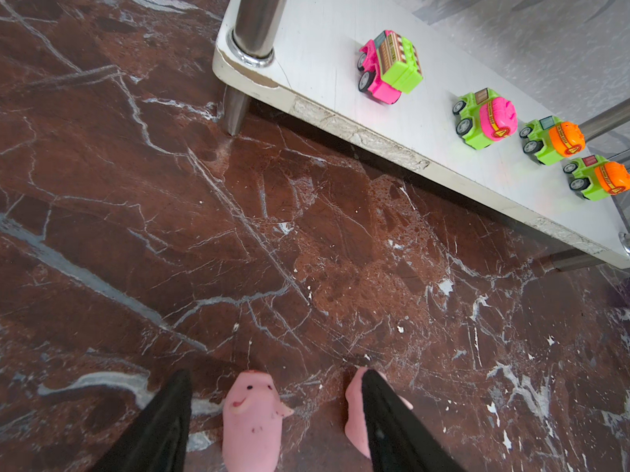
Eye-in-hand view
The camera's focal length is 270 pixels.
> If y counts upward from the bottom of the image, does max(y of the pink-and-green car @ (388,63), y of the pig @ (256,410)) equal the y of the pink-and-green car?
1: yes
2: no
1
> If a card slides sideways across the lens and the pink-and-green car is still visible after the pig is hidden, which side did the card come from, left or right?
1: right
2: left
2
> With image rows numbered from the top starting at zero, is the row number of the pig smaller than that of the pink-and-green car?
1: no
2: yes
1
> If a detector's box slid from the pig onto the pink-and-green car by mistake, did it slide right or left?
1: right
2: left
1
